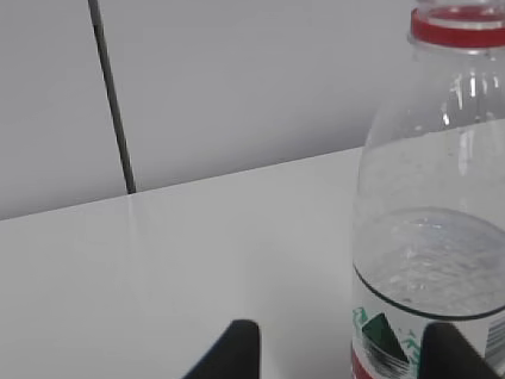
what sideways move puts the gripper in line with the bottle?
Looks like 32mm right.
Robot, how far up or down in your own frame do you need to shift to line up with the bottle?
Move 9mm up.
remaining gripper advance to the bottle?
Still 64mm.
